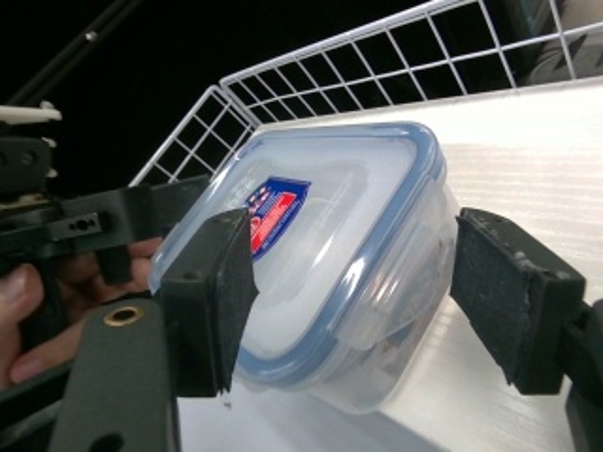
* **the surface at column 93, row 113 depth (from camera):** 1062 mm
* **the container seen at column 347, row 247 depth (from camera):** 122 mm
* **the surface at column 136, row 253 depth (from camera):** 242 mm
